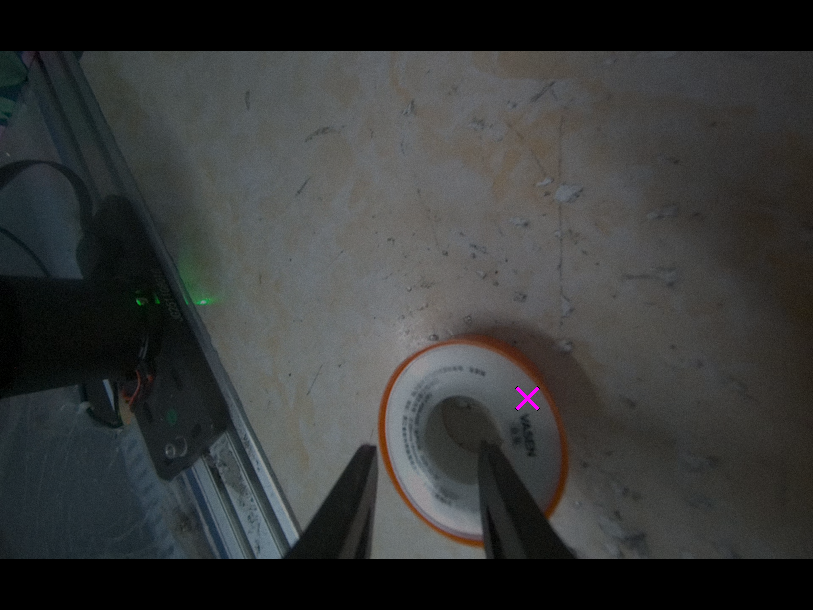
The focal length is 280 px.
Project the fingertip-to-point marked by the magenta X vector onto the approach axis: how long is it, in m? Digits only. 0.012
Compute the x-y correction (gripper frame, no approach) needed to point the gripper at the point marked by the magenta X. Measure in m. right: 0.038, then up: 0.015
